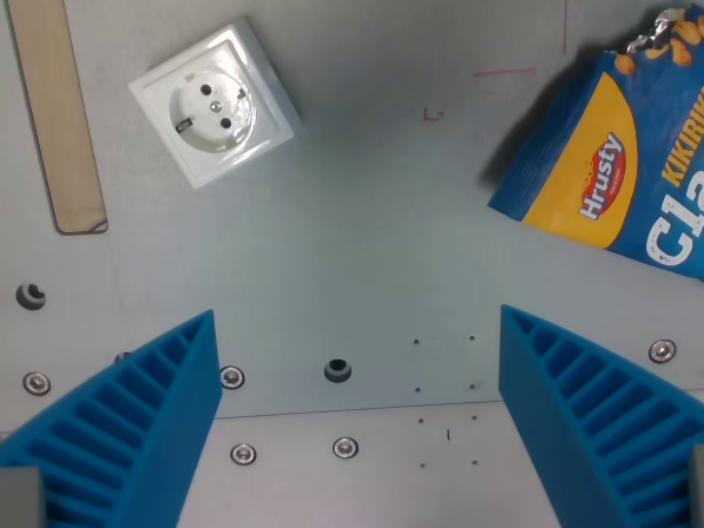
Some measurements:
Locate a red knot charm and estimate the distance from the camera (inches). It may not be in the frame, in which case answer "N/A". N/A
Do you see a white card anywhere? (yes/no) no
Find the socket. Give the pixel, then the depth in inches. It may not be in the frame, in which case answer "N/A". [215, 104], 14.7 inches
Point to a snack bag. It may not be in the frame, in which case answer "N/A". [631, 172]
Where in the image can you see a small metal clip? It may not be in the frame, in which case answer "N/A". N/A
